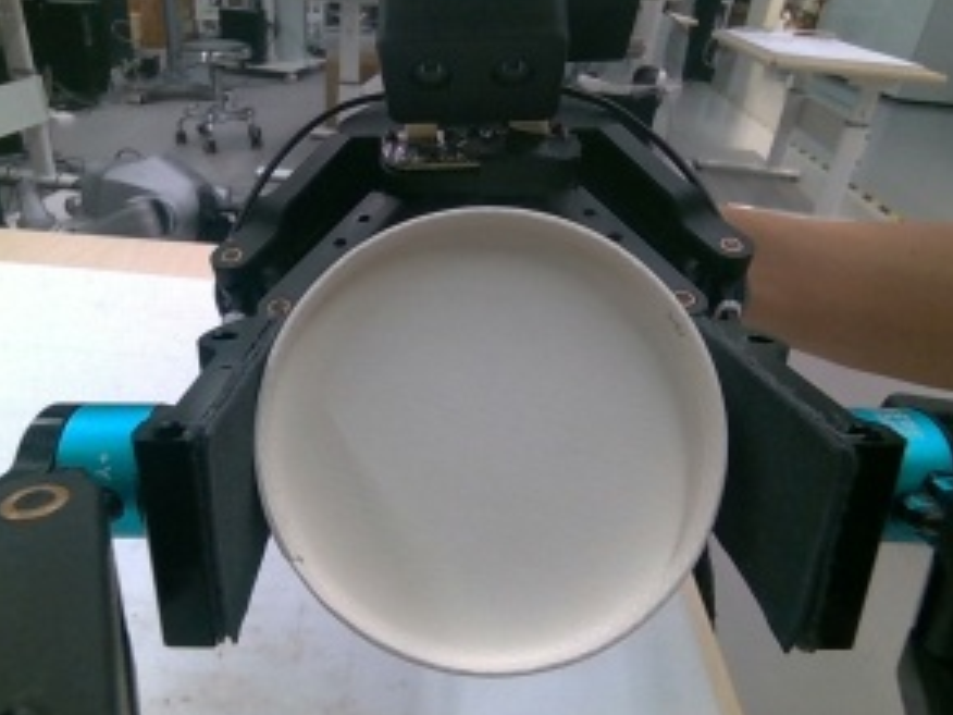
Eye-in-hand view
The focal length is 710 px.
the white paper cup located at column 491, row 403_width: 2.2 in
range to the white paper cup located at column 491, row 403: 3.5 in
